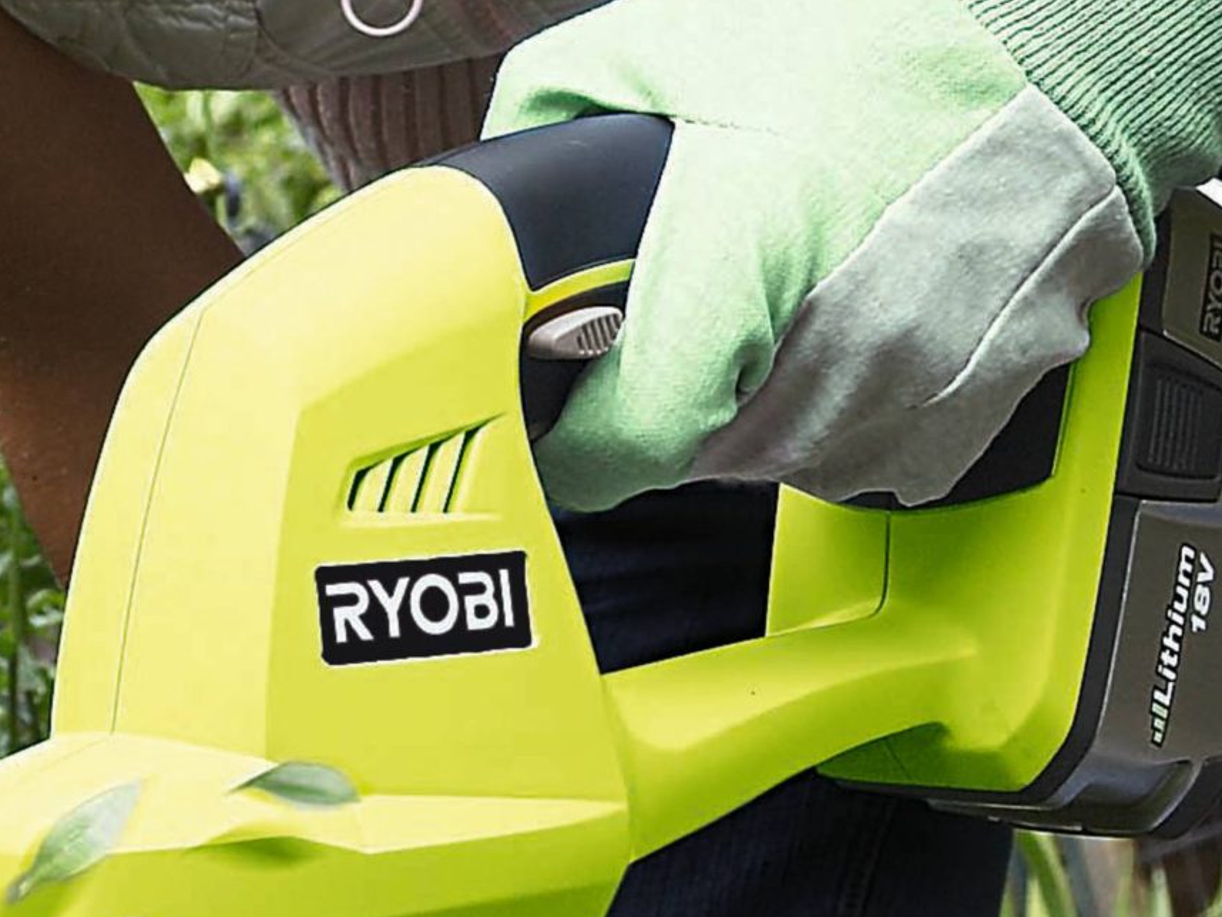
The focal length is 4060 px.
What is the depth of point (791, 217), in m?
0.938
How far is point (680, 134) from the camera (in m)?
0.950
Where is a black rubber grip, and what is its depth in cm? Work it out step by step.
Location: (607, 219)
Edges: (447, 154), (1044, 474)
Span in the image = √((1044 − 447)² + (474 − 154)²) = 677 px
Physical span ≈ 15.6 cm
Depth = focal length × physical span / span in the image = 4060 × 15.6 / 677 = 93.6 cm
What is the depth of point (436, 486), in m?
0.901
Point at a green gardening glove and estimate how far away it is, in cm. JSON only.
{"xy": [917, 158], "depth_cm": 94.6}
